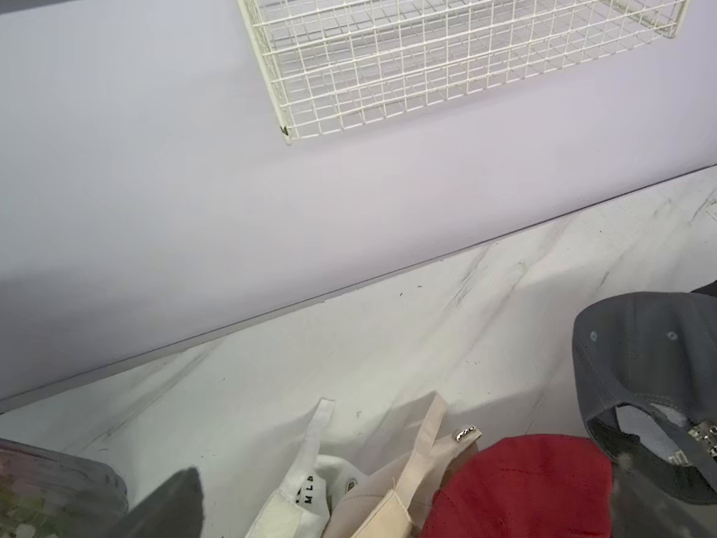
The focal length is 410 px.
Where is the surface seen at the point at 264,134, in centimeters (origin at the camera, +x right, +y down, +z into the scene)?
(-8.9, -12.4, 41.8)

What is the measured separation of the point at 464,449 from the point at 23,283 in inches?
18.66

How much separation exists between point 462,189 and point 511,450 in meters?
0.302

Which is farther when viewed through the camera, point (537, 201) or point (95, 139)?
point (537, 201)

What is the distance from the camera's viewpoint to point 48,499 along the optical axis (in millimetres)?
376

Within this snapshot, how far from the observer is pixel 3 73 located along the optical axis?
1.119 ft

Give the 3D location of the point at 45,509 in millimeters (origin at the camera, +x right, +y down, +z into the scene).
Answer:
(-252, 184, 373)

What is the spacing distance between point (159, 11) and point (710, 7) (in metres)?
0.573

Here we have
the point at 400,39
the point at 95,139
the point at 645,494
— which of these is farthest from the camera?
the point at 95,139

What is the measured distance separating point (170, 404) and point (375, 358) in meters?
0.242

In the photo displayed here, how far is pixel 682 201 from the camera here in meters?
0.557

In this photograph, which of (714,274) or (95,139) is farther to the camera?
(714,274)

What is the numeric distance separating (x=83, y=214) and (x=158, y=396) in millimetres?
211

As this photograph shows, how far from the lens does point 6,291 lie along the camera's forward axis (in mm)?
476

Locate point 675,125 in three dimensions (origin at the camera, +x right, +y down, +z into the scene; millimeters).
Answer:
(459, -195, 536)

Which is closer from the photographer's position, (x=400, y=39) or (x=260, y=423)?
(x=400, y=39)

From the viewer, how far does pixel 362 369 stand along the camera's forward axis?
48.9 cm

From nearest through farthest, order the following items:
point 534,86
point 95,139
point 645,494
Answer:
point 645,494, point 95,139, point 534,86

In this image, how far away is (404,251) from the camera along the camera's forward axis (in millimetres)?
576

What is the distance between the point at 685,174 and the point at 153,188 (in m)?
0.763

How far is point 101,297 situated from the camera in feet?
1.672

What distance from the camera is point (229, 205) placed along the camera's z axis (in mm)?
465

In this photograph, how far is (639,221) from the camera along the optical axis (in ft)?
1.806
